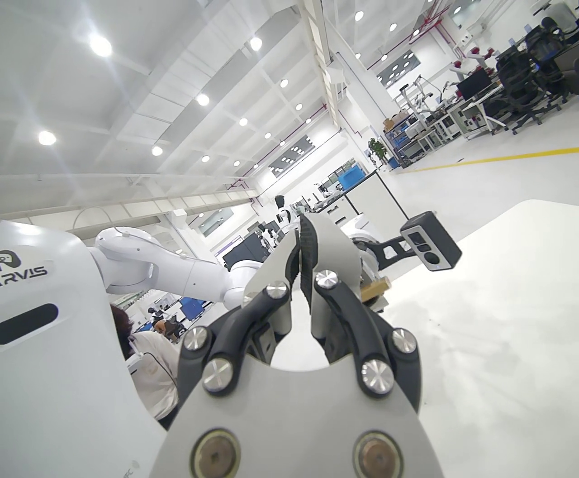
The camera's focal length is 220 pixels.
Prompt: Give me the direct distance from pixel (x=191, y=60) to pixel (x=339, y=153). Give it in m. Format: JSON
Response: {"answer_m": 4.029}

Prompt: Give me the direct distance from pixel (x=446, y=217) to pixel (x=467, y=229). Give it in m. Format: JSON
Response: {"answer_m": 0.504}

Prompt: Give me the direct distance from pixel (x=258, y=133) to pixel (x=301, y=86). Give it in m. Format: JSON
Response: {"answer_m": 1.500}

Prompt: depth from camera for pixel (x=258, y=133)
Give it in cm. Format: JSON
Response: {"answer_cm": 558.5}

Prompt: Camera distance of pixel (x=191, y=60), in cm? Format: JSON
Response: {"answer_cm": 282.5}

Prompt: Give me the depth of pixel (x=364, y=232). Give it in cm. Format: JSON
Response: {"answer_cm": 35.8}

